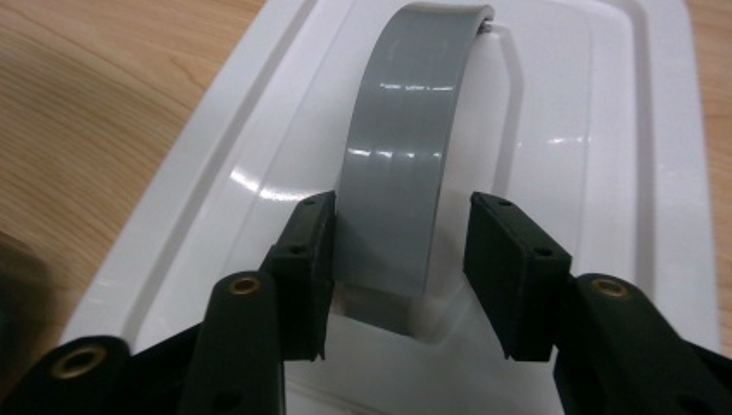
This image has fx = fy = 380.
Operator: Along the viewing direction, how far away is pixel (252, 40), in meters?
Robot: 0.153
Operator: Figure out the depth difference between the counter at (106, 104) and the closer white lid at (606, 173)
Answer in meters.
Robot: 0.029
Operator: What's the depth of pixel (342, 322) in this frame, in meters?
Robot: 0.104
